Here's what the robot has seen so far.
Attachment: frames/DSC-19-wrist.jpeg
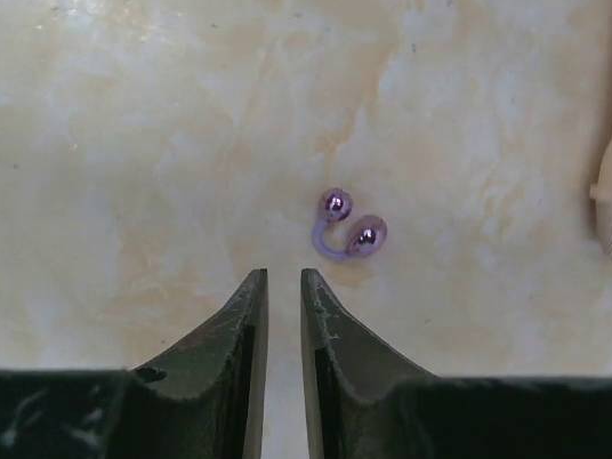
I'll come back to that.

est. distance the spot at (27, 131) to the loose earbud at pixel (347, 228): 120 mm.
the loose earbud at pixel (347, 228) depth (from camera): 200 mm.
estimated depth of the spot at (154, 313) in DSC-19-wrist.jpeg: 187 mm.
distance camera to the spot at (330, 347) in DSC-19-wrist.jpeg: 91 mm.
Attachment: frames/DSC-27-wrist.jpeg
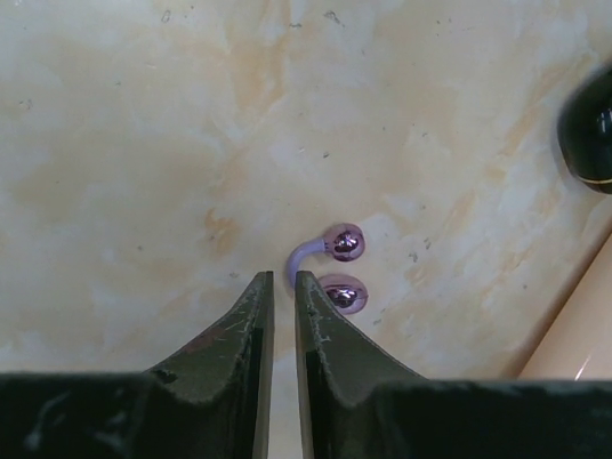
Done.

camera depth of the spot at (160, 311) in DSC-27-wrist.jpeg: 154 mm.
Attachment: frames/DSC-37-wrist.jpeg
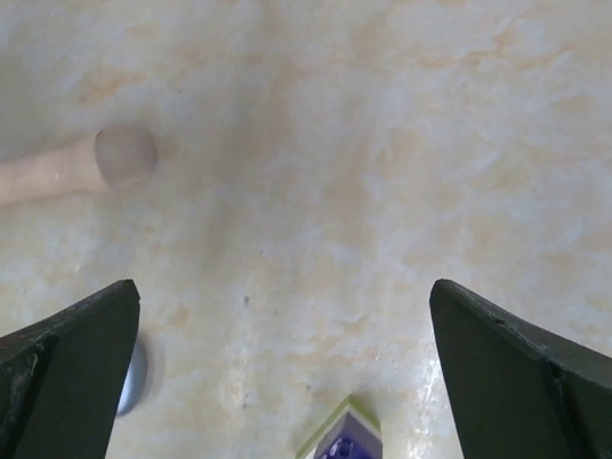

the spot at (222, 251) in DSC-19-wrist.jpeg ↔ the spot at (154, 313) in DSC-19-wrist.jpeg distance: 35 mm.
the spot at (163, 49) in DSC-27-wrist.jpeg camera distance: 129 mm.
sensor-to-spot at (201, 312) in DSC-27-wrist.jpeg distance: 159 mm.
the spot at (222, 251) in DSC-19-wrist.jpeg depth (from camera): 188 mm.
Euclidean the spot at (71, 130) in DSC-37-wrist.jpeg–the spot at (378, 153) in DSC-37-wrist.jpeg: 261 mm.
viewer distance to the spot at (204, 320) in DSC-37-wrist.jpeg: 400 mm.
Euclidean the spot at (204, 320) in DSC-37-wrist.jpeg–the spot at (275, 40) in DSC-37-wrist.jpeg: 235 mm.
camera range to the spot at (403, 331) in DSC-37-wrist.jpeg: 384 mm.
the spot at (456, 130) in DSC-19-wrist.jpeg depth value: 204 mm.
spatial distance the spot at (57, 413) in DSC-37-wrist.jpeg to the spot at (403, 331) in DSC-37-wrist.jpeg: 317 mm.
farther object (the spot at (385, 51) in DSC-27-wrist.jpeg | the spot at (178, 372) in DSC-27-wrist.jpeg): The spot at (385, 51) in DSC-27-wrist.jpeg.
